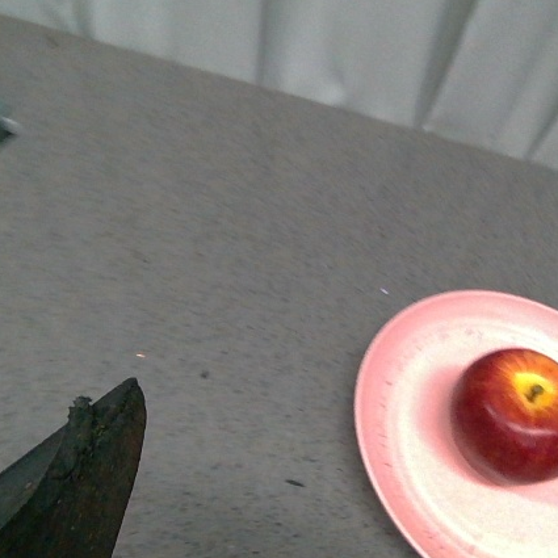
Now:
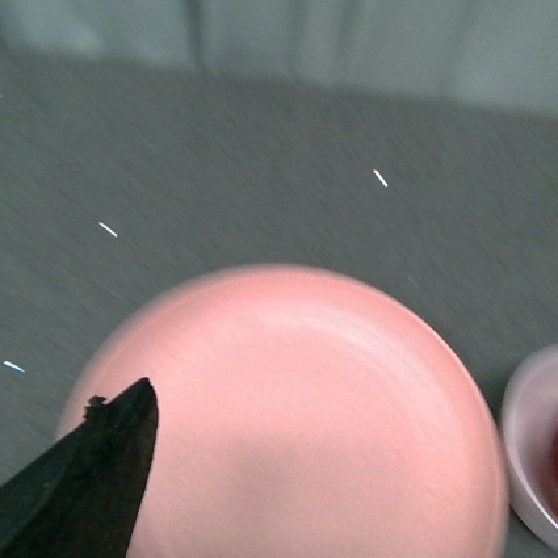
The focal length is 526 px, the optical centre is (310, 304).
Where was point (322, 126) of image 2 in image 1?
[521, 195]
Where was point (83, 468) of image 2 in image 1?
on the gripper
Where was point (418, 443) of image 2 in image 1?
out of view
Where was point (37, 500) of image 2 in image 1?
on the gripper
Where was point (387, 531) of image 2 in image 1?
out of view
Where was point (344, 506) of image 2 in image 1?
out of view
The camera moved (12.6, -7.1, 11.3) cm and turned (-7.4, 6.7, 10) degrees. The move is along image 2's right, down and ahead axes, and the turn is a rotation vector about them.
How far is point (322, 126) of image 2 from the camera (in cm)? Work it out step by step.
In image 1: (521, 195)
Lens distortion: small
With the camera's turn undone = (521, 195) rotated by (7.4, -6.7, -10) degrees = (432, 97)
Shift in x = 432 - 322 = 110 px
Pixels from centre = 432 - 310 = 122 px
Depth = (focal length * move right - pixels from centre * move ahead) / shift = (526 * 12.6 - 122 * 11.3) / 110 = (6627.6 - 1378.6) / 110 = 5249 / 110 = 47.7 cm
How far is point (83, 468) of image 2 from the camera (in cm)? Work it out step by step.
In image 1: it moves with the camera, so can't triangulate
Estimated depth ≈ 7.5 cm
